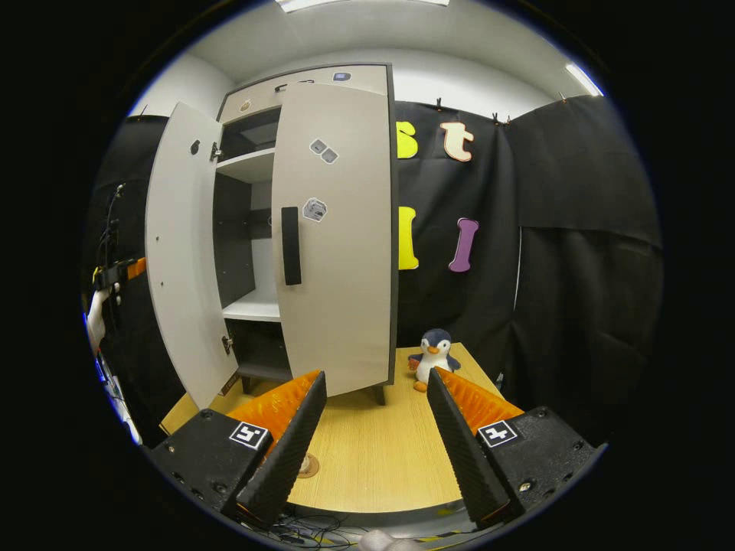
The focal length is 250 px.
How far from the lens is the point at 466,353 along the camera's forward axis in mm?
968

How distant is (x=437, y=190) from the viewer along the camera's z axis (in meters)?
0.992

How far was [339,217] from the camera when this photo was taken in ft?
1.491

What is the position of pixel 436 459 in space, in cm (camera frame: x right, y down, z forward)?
(16.2, 49.9, 39.8)

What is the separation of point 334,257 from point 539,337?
3.929 ft

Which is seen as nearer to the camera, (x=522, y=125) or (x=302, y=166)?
(x=302, y=166)

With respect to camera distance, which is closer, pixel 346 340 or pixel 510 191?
pixel 346 340

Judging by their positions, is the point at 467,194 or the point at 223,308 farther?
the point at 467,194

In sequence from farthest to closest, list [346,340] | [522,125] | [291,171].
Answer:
1. [522,125]
2. [346,340]
3. [291,171]

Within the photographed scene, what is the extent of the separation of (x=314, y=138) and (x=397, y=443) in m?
0.817

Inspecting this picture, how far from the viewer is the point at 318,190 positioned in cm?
43.0

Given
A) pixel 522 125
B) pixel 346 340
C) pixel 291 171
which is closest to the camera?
pixel 291 171

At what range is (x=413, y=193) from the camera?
3.227 ft

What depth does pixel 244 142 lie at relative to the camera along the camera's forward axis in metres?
0.625

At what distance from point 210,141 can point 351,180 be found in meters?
0.455

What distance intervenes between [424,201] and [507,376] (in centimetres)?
126.3

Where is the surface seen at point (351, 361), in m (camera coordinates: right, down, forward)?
(-0.037, 0.227, 0.531)

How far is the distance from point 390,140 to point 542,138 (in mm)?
1084

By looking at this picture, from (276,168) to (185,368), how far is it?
1.847 feet

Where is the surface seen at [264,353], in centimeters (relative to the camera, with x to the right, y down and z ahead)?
(-36.7, 31.0, 76.4)

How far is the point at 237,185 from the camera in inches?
26.22

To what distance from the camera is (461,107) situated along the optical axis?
3.132 ft

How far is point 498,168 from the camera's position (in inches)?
41.03
